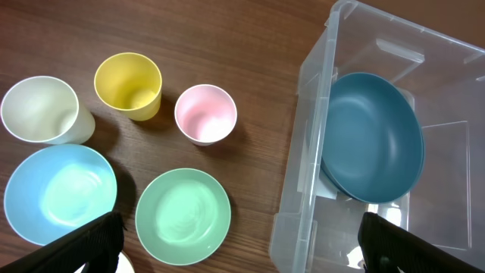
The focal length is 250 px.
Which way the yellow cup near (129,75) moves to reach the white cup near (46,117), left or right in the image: left.
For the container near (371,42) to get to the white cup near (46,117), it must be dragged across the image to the left.
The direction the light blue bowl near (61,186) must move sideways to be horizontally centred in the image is right.
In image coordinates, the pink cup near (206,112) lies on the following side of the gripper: left.
